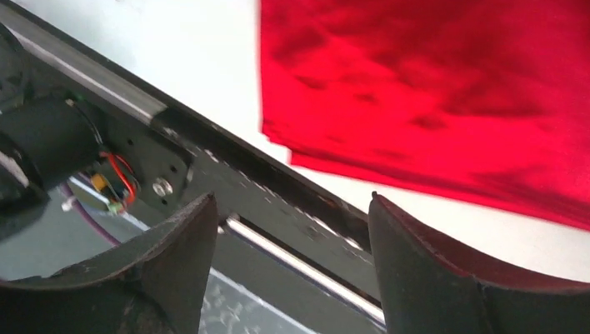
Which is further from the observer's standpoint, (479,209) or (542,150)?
(479,209)

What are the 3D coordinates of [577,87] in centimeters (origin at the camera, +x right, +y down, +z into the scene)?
(13.3, -3.8, 16.7)

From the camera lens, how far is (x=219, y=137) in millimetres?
263

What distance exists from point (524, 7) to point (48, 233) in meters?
0.494

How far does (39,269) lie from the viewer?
48.3 centimetres

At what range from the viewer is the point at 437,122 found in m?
0.198

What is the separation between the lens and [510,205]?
0.683ft

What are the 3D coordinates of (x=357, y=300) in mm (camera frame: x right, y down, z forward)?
(52, 109, 295)

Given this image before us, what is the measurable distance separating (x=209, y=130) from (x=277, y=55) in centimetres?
8.4

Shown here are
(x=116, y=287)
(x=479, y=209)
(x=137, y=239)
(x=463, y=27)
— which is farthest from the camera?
(x=479, y=209)

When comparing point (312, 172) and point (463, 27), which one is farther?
point (312, 172)

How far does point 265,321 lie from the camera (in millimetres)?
355

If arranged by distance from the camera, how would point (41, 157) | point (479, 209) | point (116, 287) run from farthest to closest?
point (41, 157) > point (479, 209) > point (116, 287)

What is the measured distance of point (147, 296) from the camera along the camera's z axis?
0.079 m

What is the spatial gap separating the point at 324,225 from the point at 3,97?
290 mm

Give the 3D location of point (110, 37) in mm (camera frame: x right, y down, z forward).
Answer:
(-128, -89, 246)

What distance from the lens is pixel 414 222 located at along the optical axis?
111 mm

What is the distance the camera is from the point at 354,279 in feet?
0.930

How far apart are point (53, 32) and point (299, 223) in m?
0.231

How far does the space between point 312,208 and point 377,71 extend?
0.367ft

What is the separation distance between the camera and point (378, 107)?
0.205 m

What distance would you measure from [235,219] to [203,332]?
0.190 m
